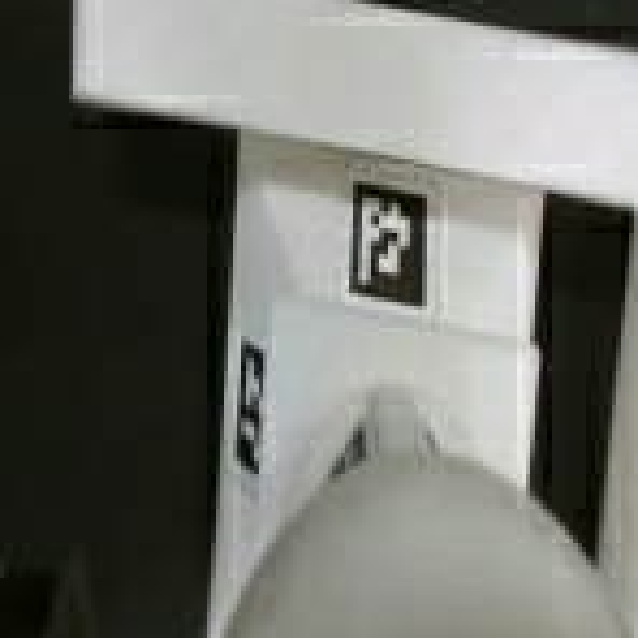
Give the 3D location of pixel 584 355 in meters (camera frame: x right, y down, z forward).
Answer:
(0.078, 0.006, 0.199)

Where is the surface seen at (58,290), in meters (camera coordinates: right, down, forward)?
(-0.075, -0.005, 0.202)

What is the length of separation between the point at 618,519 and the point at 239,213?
0.118m

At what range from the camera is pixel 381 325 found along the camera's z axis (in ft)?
0.444

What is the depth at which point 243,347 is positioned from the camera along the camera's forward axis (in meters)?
0.189

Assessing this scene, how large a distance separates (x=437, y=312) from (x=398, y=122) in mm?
34

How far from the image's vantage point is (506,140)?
16.3 centimetres

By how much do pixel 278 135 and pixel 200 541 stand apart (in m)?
0.080

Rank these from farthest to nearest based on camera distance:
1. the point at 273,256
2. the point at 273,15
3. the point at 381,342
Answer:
the point at 273,256
the point at 273,15
the point at 381,342

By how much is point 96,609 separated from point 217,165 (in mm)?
84

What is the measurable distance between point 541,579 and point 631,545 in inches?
5.05

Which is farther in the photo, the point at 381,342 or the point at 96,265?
the point at 96,265

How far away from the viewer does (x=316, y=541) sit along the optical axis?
7.6 cm

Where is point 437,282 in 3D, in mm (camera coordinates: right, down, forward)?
(32, -6, 181)

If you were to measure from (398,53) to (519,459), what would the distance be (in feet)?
0.200

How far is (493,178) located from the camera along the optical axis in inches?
6.49

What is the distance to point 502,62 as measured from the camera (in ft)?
0.528

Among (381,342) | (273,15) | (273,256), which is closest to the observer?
(381,342)

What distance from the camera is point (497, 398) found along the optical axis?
136 millimetres

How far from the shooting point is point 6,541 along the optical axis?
211 mm

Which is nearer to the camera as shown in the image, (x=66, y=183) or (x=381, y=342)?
(x=381, y=342)

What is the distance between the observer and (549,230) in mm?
195

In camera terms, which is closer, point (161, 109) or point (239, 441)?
point (161, 109)
